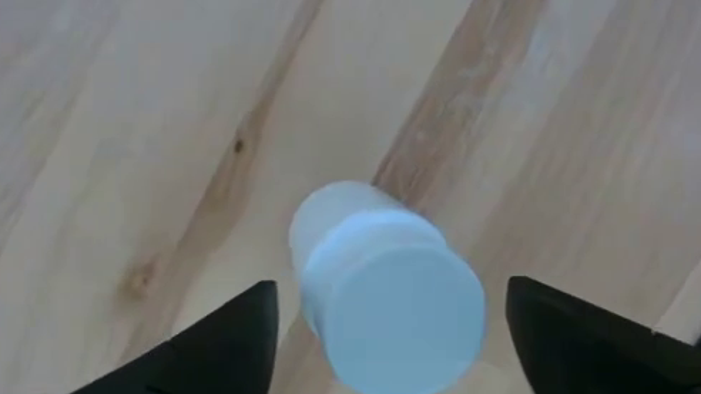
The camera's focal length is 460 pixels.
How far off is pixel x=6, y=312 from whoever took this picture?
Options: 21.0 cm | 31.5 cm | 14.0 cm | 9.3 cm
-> 14.0 cm
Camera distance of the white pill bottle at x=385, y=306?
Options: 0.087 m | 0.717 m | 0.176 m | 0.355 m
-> 0.087 m
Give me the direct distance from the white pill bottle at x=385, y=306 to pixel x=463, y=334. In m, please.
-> 0.017 m
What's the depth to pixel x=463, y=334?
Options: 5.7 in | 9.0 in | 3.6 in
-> 3.6 in
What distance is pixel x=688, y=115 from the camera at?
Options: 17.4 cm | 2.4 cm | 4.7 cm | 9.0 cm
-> 17.4 cm
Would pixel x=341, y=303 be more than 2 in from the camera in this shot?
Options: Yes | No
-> Yes
